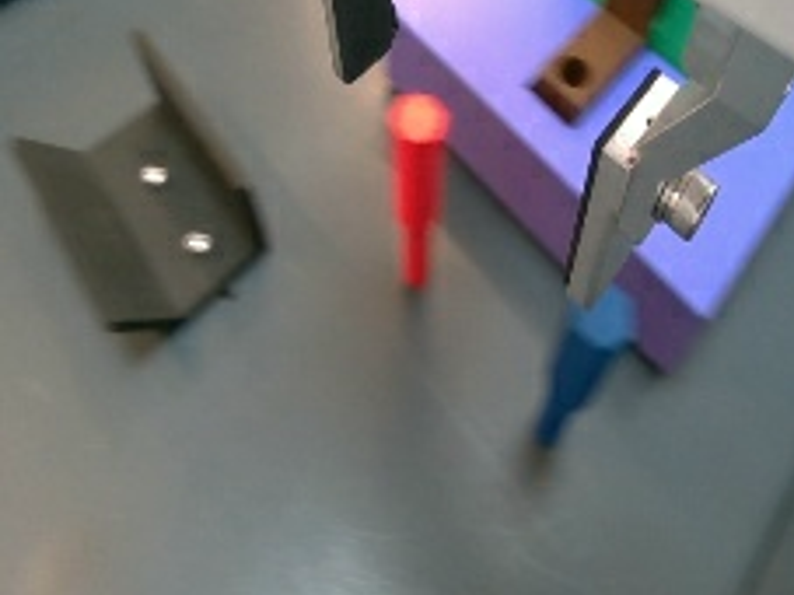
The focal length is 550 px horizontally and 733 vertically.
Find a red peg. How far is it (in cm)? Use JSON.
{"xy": [417, 124], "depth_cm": 23.4}
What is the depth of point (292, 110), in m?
0.369
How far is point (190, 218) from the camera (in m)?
0.325
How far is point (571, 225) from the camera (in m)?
0.297
